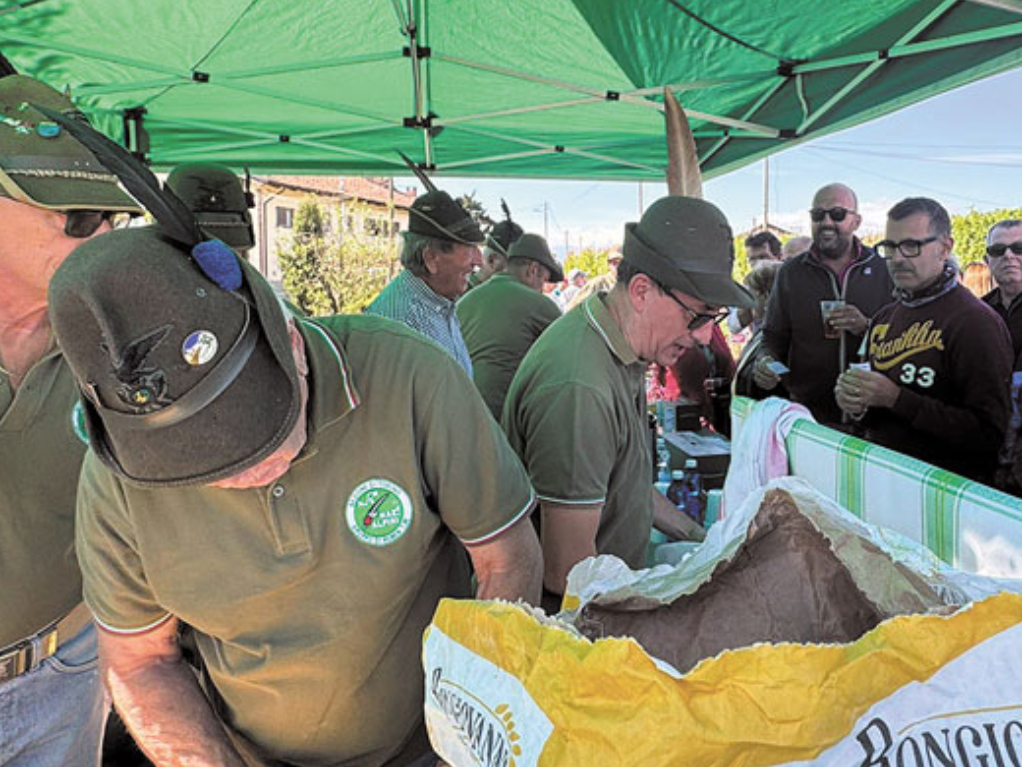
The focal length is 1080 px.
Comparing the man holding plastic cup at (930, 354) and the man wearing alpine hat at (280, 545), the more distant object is the man holding plastic cup.
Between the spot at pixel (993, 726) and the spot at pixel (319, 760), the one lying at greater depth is the spot at pixel (319, 760).
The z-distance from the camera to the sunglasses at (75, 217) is four feet.
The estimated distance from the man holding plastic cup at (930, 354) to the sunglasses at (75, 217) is seven feet.
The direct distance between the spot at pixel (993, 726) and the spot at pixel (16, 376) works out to four feet.
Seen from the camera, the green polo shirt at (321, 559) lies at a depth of four feet.
